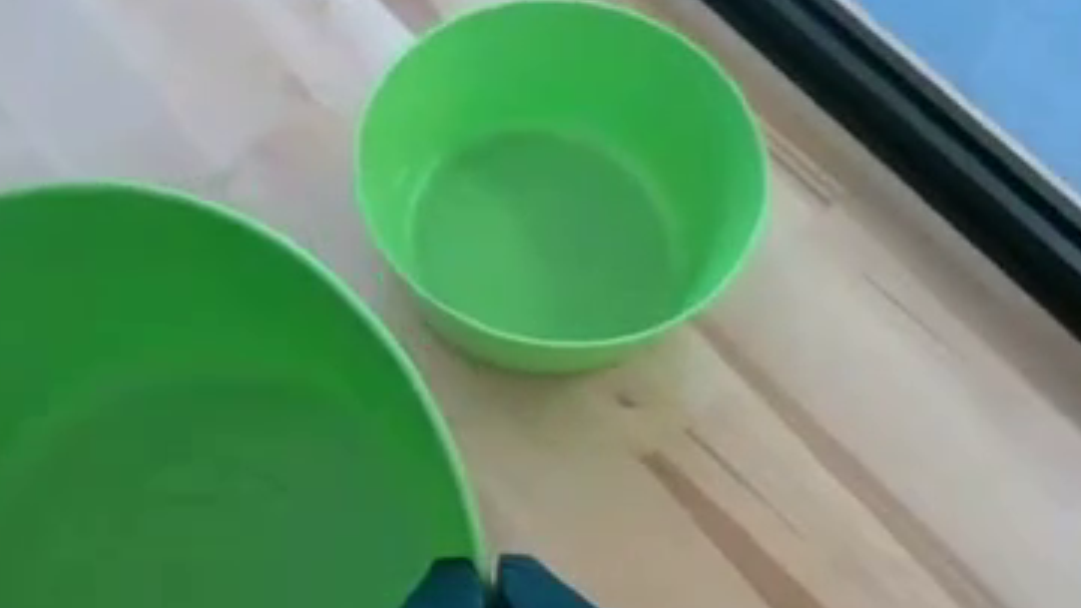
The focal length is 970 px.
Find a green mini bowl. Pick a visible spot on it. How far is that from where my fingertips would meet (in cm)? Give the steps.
Where the fingertips would meet: pixel (494, 596), depth ~ 10.9 cm
Green mini bowl: pixel (558, 142), depth ~ 32.8 cm
Ahead = object depth - fingertip depth = 32.8 - 10.9 = 21.9 cm
Right of the fingertips ~ 4.3 cm
Down from the fingertips ~ -11.6 cm
Distance = sqrt(ahead**2 + right**2 + down**2) = sqrt(21.9**2 + 4.3**2 + (-11.6)**2) = 25.2 cm
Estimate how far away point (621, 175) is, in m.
0.324
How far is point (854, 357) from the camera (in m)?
0.303
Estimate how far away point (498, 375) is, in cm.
30.1
